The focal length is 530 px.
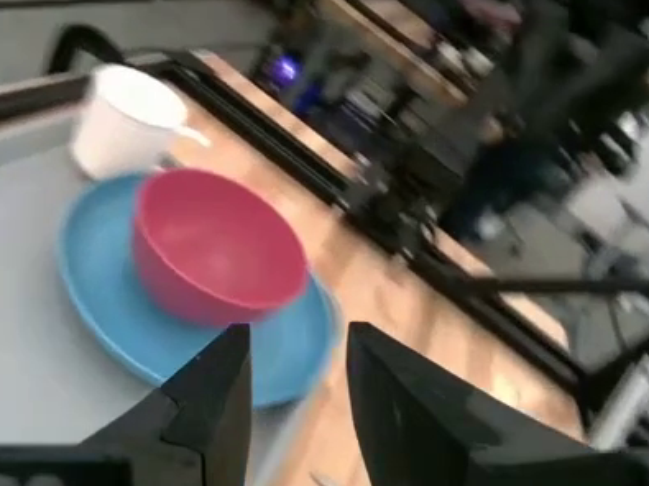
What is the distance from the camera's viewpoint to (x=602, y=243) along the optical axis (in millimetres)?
3221

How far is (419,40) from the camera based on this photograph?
2191mm

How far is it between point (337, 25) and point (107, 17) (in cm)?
152.1

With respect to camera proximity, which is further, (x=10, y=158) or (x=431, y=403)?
(x=10, y=158)

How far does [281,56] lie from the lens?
8.889 ft

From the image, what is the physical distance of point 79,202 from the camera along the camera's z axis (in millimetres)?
413

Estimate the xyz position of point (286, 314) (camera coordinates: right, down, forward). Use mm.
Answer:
(-37, 67, 501)

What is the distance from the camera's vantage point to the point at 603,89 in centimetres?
33.9

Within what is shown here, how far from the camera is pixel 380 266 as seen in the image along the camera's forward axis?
28.13 inches

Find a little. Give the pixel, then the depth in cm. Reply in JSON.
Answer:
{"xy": [299, 385], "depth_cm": 42.3}

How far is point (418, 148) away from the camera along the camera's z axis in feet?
2.30

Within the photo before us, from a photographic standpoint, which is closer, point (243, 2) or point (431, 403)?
point (431, 403)

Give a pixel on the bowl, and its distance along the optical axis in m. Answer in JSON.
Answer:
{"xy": [217, 250], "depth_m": 0.466}

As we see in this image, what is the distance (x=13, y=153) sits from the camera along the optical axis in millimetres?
441

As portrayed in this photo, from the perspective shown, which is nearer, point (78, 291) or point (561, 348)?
point (78, 291)

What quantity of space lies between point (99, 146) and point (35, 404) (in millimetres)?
247

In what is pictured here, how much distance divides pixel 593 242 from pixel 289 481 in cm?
336.1

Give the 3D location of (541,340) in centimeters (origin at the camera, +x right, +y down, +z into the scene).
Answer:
(30.7, 14.1, 80.2)

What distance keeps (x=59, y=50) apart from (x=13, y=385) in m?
0.49
